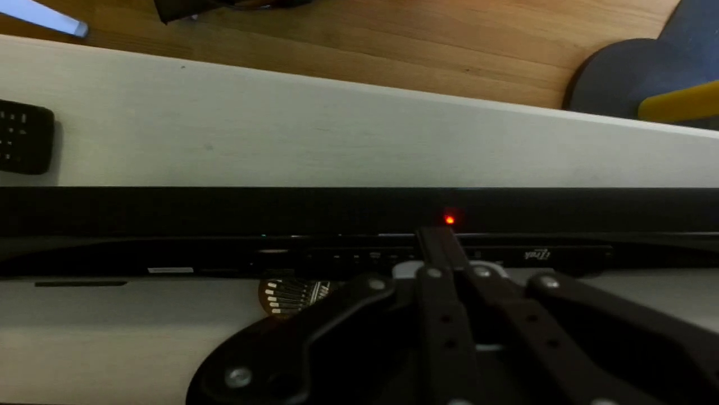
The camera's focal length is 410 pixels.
How far is the dark strip at pixel (x=347, y=256) from me, looking through this camera? Roughly is fine. Use a full sentence.

Seen from the camera, the dark strip at pixel (x=347, y=256) lies at a depth of 28 centimeters.

The dark strip at pixel (x=347, y=256) is how far from the red light at pixel (x=449, y=219)? Roughly is fine. Use a full sentence.

The 3D distance between the red light at pixel (x=449, y=219) and the dark strip at pixel (x=347, y=256) comes to 8 centimeters.

Tell me how far into the scene the red light at pixel (x=449, y=219) sits, measured from the camera. Roughly is fine. Use a full sentence.

Looking through the camera, the red light at pixel (x=449, y=219) is about 29 centimeters away.

Tell me the distance from the camera to the white cabinet at pixel (x=224, y=124). Roughly is fine. Use a full sentence.

The range from the camera to the white cabinet at pixel (x=224, y=124) is 35 centimeters.

Work out how far point (x=130, y=23) is from the camera's viewpoint. Roughly is fine. Use a full sentence.

Point (x=130, y=23) is at a depth of 94 centimeters.

Is point (x=185, y=198) or point (x=95, y=34) the nearer one? Use a full sentence.

Out of point (x=185, y=198) and point (x=95, y=34), closest to the camera is point (x=185, y=198).

Which is nearer to us in this shot, point (x=141, y=208) or point (x=370, y=299)? Use a full sentence.

Checking point (x=141, y=208) against point (x=370, y=299), the one with less depth is point (x=370, y=299).

